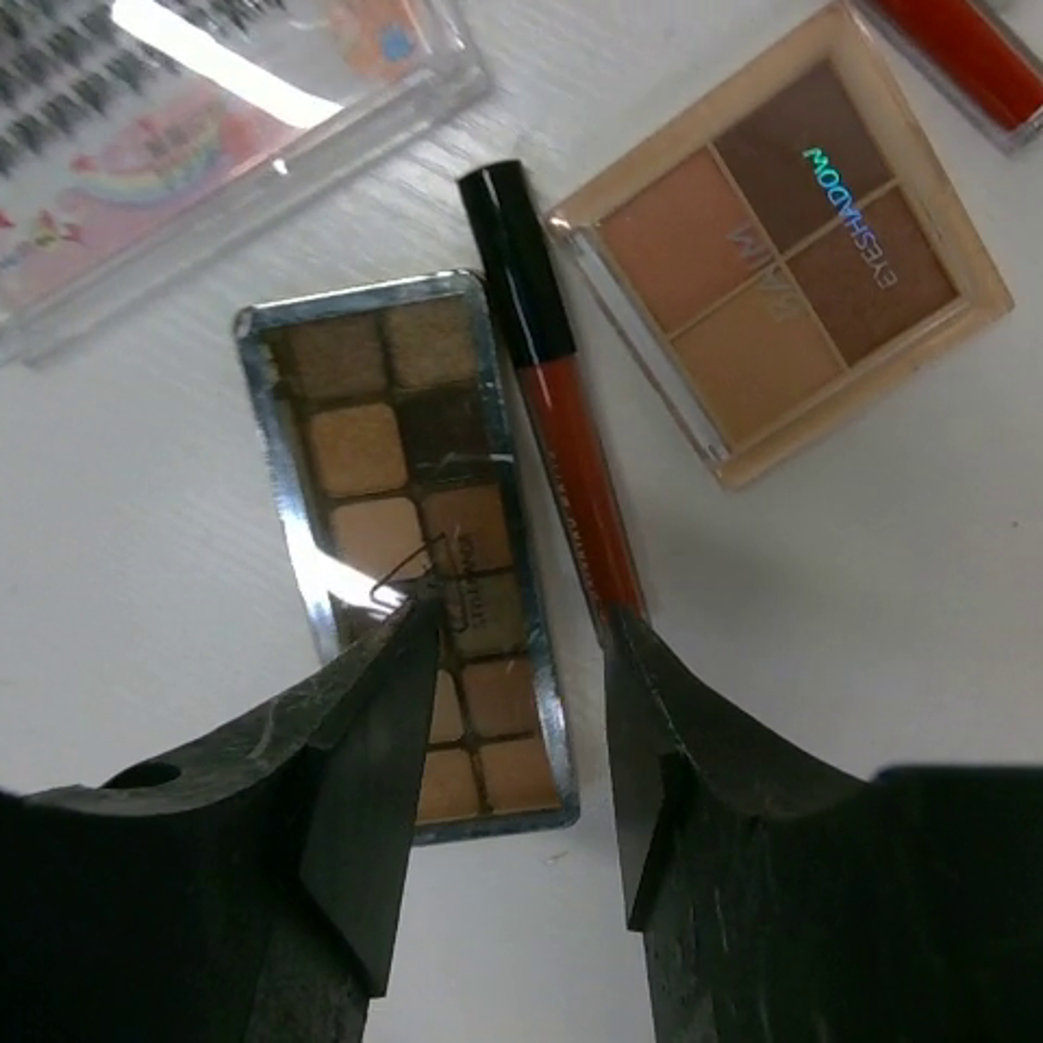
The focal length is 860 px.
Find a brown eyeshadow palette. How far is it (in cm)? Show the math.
Pixel: (379, 400)
Endpoints: (300, 585), (527, 544)
Size in pixels = √((527 − 300)² + (585 − 544)²) = 231 px
True size ≈ 5.2 cm
Distance = focal length × true size ÷ size in pixels = 860 × 5.2 ÷ 231 = 19.4 cm
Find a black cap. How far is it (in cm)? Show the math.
Pixel: (522, 287)
Endpoints: (487, 165), (543, 362)
Size in pixels = √((543 − 487)² + (362 − 165)²) = 205 px
True size ≈ 3.8 cm
Distance = focal length × true size ÷ size in pixels = 860 × 3.8 ÷ 205 = 15.9 cm
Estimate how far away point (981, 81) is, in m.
0.159
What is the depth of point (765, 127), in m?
0.164
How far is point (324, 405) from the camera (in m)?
0.180
